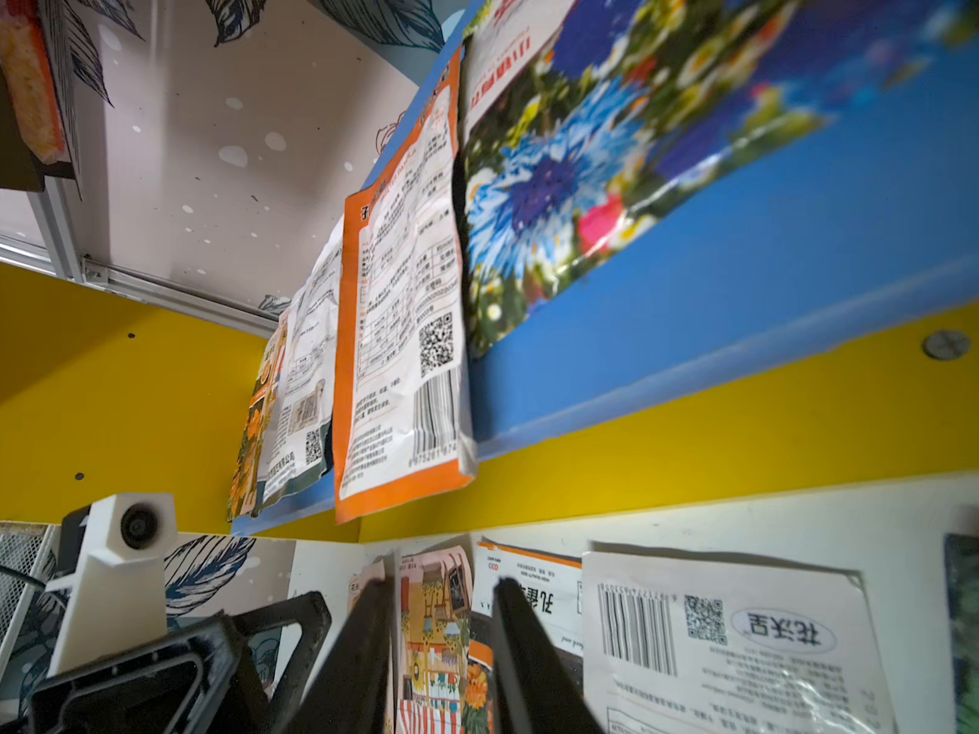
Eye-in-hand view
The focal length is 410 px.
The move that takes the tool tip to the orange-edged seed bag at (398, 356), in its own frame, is 1.4cm left, 2.5cm up and 6.9cm forward.
